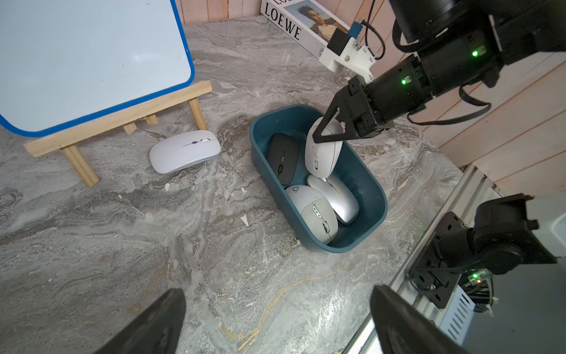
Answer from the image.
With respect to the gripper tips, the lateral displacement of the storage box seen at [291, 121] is 2.7 cm right.
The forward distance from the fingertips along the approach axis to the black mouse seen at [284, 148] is 29.2 cm.
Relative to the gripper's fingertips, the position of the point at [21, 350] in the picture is lower.
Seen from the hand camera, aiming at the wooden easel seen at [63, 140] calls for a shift up.
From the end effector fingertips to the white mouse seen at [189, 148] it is 28.3 cm.
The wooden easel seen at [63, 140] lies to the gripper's left.
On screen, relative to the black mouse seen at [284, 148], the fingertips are lower.
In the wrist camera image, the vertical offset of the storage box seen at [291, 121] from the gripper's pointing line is 0.9 cm up.
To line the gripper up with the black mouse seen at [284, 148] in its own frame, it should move 1.1 cm right and 2.9 cm down.
